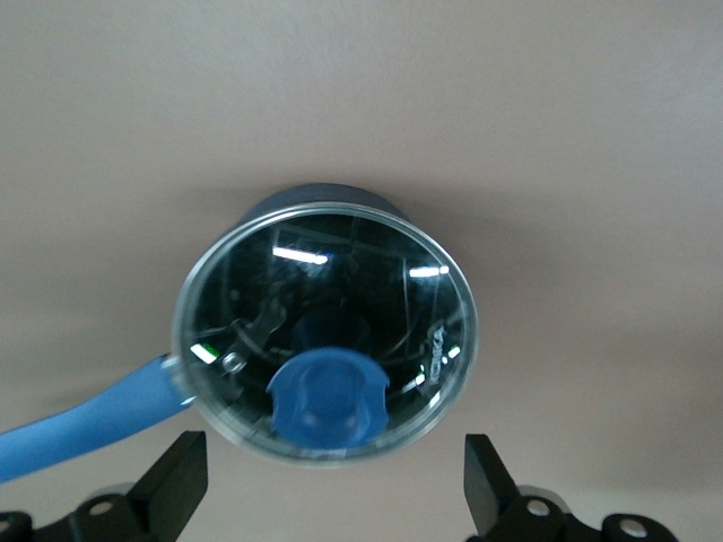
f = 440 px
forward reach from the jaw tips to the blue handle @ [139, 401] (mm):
93
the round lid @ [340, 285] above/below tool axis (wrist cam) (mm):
up: 47
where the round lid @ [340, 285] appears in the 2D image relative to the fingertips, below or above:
above
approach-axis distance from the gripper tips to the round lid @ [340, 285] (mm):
109
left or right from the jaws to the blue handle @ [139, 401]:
left
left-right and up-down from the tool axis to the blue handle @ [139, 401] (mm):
left: 124 and down: 21
